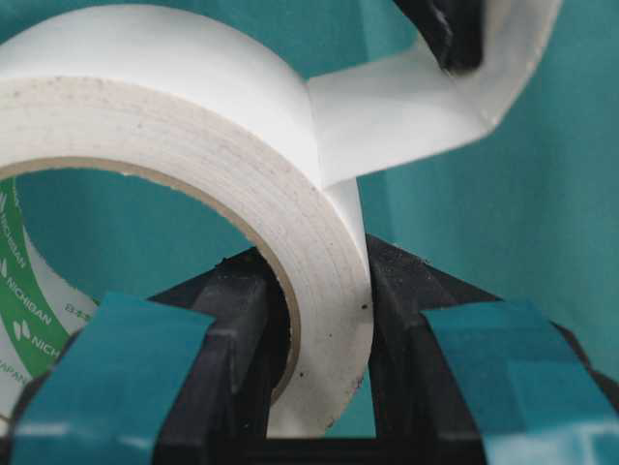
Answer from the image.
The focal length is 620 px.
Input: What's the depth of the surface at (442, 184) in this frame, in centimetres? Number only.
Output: 30.7
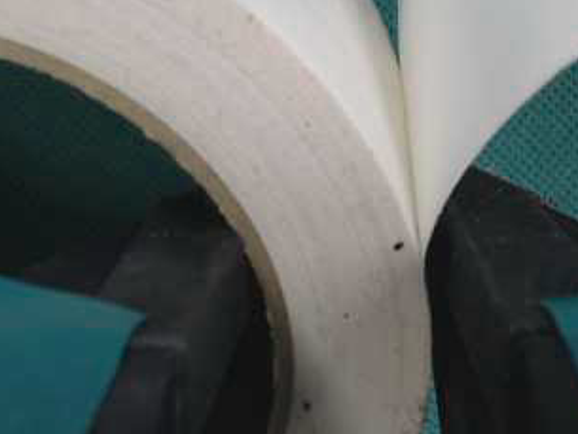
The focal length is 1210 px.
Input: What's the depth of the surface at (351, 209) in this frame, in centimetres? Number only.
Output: 11.6
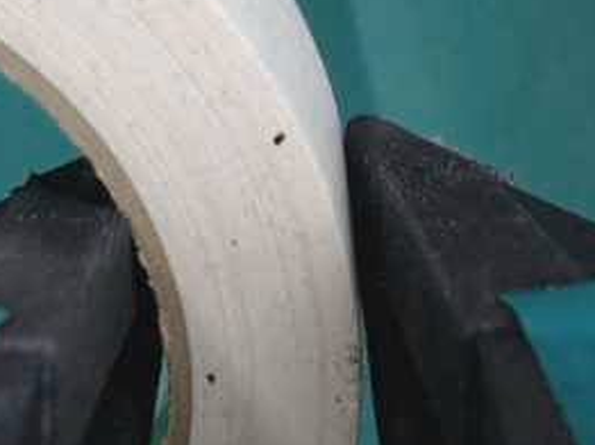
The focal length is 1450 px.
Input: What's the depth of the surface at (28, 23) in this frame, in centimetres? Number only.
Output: 11.9
